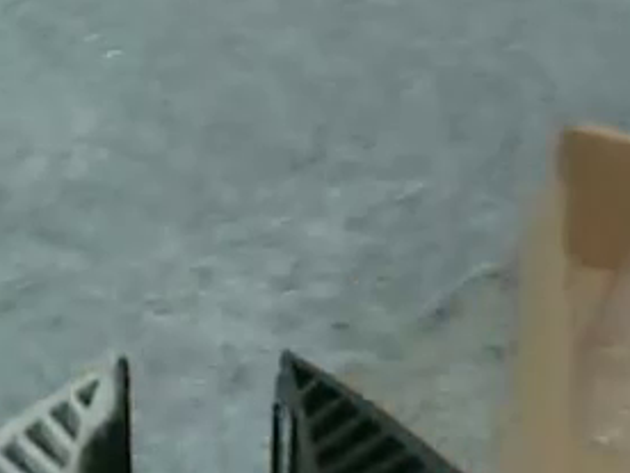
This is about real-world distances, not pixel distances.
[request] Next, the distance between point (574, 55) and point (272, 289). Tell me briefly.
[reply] About 6.9 in apart.
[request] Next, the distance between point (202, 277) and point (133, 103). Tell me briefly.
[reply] About 2.8 in apart.
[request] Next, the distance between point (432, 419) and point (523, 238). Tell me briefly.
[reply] About 2.8 in apart.
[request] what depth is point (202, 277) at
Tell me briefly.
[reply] Estimated at 11.3 in.
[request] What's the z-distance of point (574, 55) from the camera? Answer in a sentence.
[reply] I'd estimate 15.6 in.
